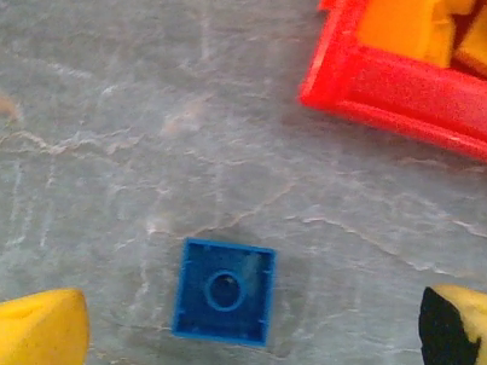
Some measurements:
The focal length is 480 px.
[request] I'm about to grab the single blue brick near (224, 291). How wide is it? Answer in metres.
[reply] ~0.032 m
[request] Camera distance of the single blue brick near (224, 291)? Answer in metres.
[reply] ~0.163 m
